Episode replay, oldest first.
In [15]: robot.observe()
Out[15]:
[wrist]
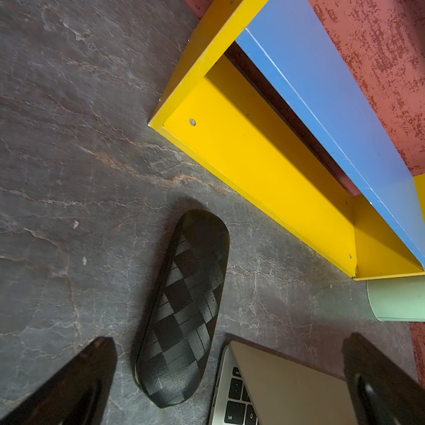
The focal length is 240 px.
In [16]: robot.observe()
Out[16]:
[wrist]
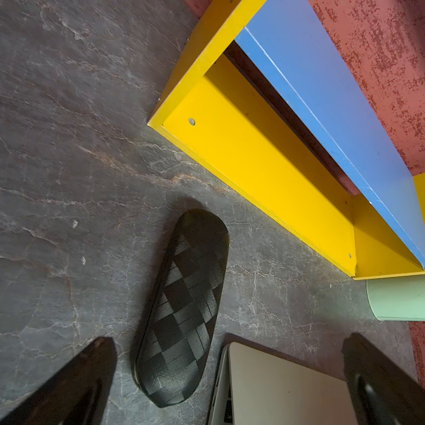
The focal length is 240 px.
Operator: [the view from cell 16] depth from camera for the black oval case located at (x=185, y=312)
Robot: roughly 200 millimeters
